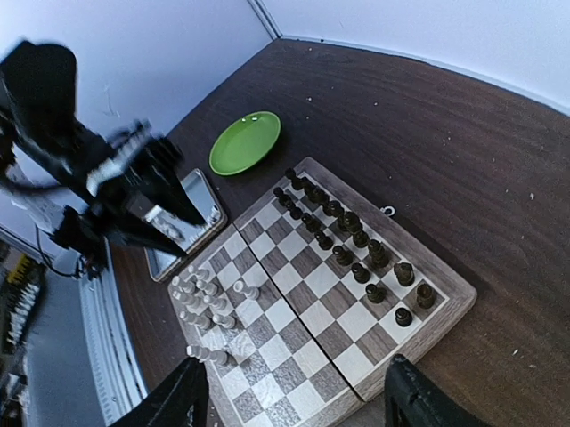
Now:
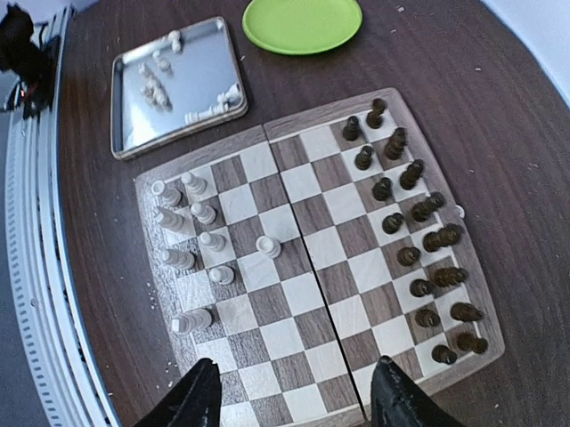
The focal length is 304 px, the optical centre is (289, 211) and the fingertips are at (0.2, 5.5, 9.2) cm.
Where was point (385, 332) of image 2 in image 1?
[348, 319]
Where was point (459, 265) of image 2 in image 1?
[392, 245]
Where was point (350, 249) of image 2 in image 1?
[303, 272]
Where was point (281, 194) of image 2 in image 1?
[252, 257]
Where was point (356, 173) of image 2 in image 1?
[295, 222]
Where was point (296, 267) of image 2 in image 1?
[271, 298]
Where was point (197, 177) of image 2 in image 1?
[202, 269]
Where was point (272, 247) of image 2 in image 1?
[253, 292]
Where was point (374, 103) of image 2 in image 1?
[286, 172]
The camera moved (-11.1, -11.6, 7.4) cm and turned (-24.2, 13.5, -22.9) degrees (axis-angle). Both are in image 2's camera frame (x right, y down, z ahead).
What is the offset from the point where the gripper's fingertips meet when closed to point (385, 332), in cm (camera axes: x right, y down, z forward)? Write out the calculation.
In image 1: (348, 319)
Lens distortion: large, but it has little effect on this depth
Corrected for the turn = (348, 319) rotated by (24.2, -13.5, 22.9) degrees = (256, 188)
Parallax in y = 188 - 332 = -144 px
Pixels from centre = 188 - 211 = -23 px
Depth = (focal length · move down - pixels from centre · move ahead) / parallax = (304 · (-11.6) - (-23) · 7.4) / (-144) = (-3526.4 - (-170.2)) / (-144) = -3356.2 / (-144) = 23.3 cm
Right of the camera ≈ 8.0 cm
Down from the camera ≈ 10.2 cm
From the fingertips = (right, down, depth) - fingertips = (8.0, 10.2, 23.3) - (0.2, 5.5, 9.2) = (7.8, 4.7, 14.1) cm
Between the fingers? no
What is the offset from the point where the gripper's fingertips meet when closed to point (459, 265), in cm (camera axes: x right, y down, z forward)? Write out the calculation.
In image 1: (392, 245)
Lens distortion: too large to triangulate
Estimated depth ≈ 23.6 cm
Right of the camera ≈ 14.9 cm
Down from the camera ≈ 4.8 cm
From the fingertips = (right, down, depth) - fingertips = (14.9, 4.8, 23.6) - (0.2, 5.5, 9.2) = (14.7, -0.7, 14.4) cm
Between the fingers? no
